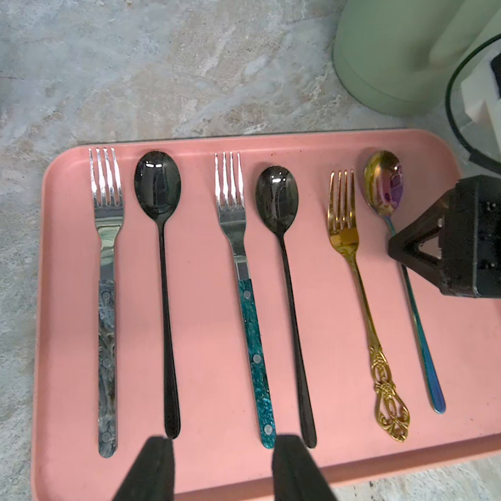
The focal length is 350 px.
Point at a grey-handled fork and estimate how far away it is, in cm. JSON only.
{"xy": [107, 189], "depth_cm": 29.6}
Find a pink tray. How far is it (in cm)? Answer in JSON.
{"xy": [491, 421], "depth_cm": 27.0}
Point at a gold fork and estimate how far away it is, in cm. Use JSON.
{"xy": [392, 414], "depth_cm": 26.3}
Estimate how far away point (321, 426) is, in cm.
25.6
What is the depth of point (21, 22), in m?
0.356
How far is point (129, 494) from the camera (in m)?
0.071
